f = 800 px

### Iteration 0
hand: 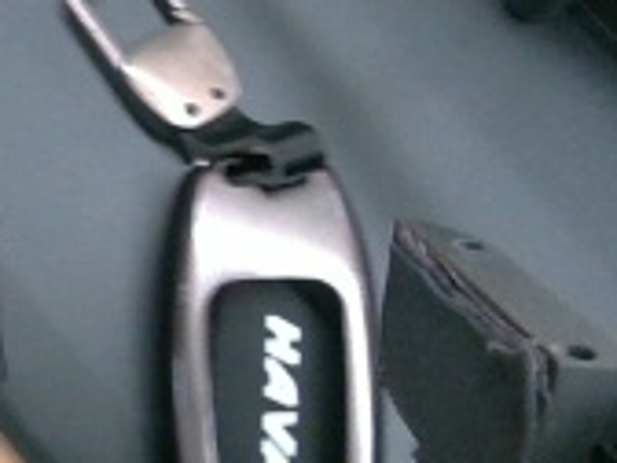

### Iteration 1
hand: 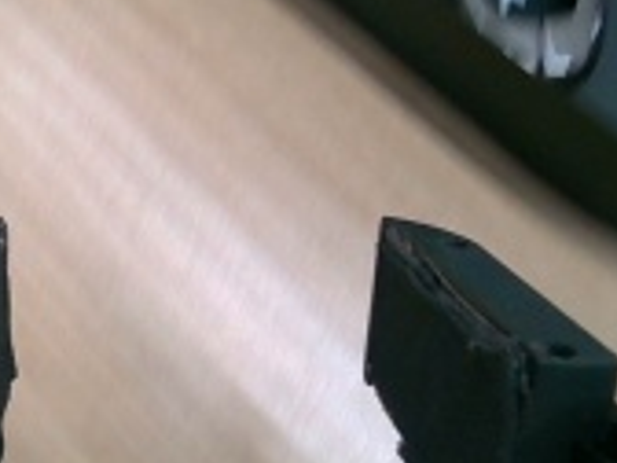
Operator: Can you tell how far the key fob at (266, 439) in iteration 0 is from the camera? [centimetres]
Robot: 14.3 centimeters
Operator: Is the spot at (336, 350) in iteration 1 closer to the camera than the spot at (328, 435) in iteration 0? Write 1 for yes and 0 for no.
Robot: 0
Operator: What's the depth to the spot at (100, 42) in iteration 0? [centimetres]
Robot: 16.4 centimeters
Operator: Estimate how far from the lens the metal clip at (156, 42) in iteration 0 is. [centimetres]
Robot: 16.7 centimeters
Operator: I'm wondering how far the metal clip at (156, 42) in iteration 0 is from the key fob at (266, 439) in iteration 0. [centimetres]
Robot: 8.4 centimeters
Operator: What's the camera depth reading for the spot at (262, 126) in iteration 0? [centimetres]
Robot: 16.9 centimeters
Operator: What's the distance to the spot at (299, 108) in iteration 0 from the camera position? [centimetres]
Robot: 17.3 centimeters
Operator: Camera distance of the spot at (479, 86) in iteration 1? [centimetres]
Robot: 18.3 centimeters
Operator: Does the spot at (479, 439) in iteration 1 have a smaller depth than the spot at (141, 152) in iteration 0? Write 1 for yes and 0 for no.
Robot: 1
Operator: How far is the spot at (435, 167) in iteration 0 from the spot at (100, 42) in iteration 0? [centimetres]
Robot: 7.5 centimeters
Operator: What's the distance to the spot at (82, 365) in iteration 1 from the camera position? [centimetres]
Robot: 16.1 centimeters
